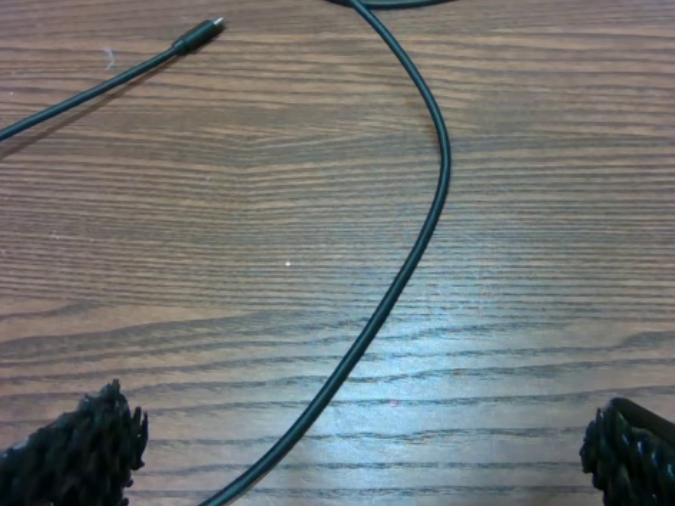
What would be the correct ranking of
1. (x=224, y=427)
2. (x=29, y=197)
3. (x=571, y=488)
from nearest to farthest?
1. (x=571, y=488)
2. (x=224, y=427)
3. (x=29, y=197)

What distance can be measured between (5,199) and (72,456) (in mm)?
215

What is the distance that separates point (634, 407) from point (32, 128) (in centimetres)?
29.9

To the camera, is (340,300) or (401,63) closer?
(340,300)

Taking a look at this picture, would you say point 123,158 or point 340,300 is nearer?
point 340,300

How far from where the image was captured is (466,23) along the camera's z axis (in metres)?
0.249

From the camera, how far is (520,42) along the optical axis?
238 millimetres

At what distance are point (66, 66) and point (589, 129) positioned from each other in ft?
0.945

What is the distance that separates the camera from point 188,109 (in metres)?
0.251

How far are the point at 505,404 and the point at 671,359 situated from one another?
65mm

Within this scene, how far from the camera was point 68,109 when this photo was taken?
10.34 inches

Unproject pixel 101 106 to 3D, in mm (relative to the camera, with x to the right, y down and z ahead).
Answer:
(-127, -79, 262)

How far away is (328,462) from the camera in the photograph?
0.553 ft

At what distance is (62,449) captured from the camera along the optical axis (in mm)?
75

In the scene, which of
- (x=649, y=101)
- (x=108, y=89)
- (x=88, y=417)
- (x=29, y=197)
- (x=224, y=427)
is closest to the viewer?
(x=88, y=417)

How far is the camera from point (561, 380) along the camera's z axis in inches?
6.56

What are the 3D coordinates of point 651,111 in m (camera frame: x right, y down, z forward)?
(0.150, -0.068, 0.208)

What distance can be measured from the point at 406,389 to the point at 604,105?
0.165m

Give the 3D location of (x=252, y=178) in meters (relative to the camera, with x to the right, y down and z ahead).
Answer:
(-0.040, -0.036, 0.226)

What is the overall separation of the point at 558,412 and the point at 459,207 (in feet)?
0.301

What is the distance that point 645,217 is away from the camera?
18.7 centimetres

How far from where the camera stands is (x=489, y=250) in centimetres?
19.2

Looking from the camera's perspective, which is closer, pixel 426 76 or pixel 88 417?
pixel 88 417
